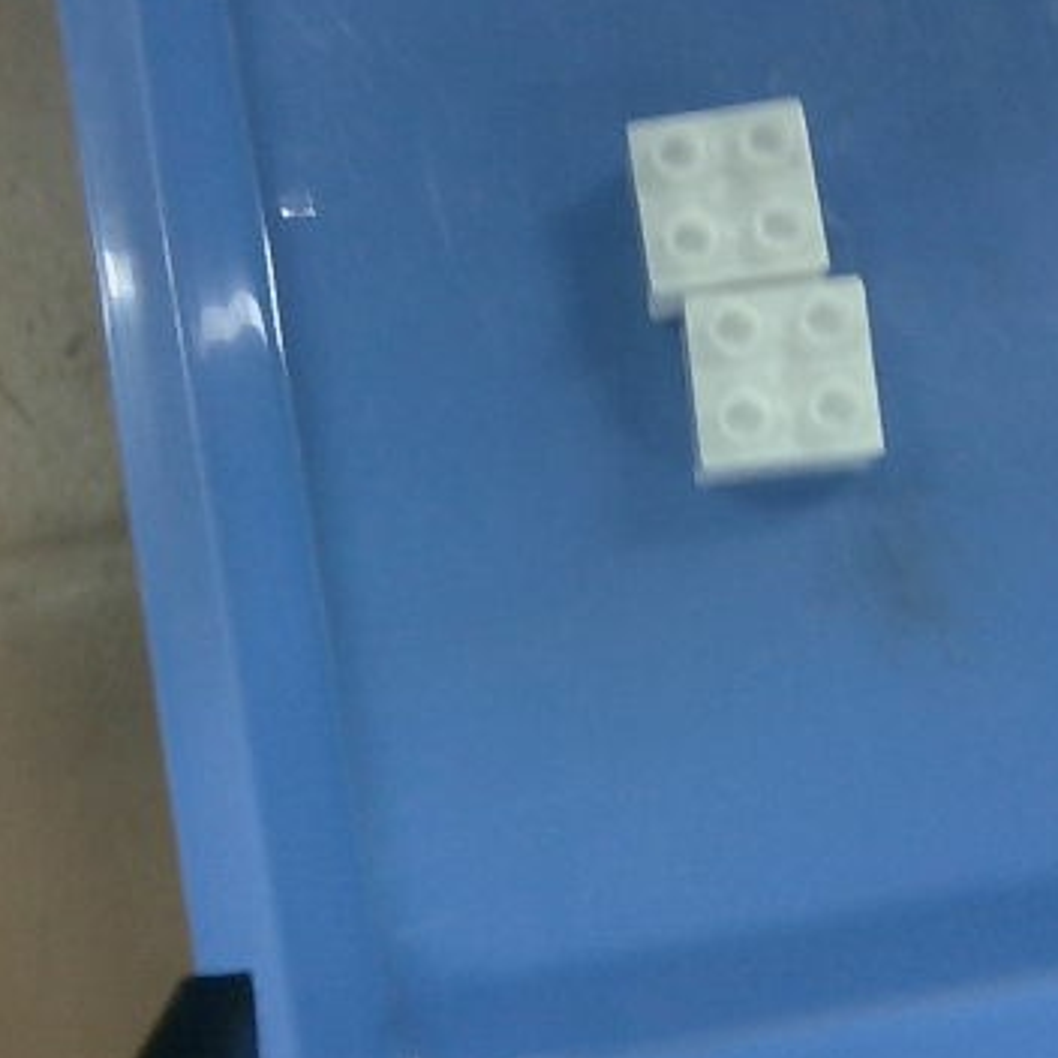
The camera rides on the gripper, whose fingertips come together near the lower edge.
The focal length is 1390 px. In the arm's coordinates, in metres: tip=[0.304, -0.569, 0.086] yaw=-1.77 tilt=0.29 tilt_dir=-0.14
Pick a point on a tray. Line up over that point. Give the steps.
Tray: at (674, 849)
Where the gripper would land: (651, 922)
Error right in the picture ≈ 0.004 m
Error up in the picture ≈ 0.013 m
Picture right, in the arm's axes = (cos(yaw), sin(yaw)) = (cos(-1.77), sin(-1.77)) = (-0.198, -0.980)
Picture up, in the arm's axes = (-sin(yaw), cos(yaw)) = (0.980, -0.198)
Move = error right × picture right + error up × picture up = 0.004 × (-0.198, -0.980) + 0.013 × (0.980, -0.198) = (0.012, -0.006) m
New position = tip + move = (0.304, -0.569) + (0.012, -0.006) = (0.316, -0.575) m
Distance to move = √(0.012² + (-0.006)²) = 0.013 m
Lined up before the move (within 0.02 m)? 0.013 < 0.02, so yes
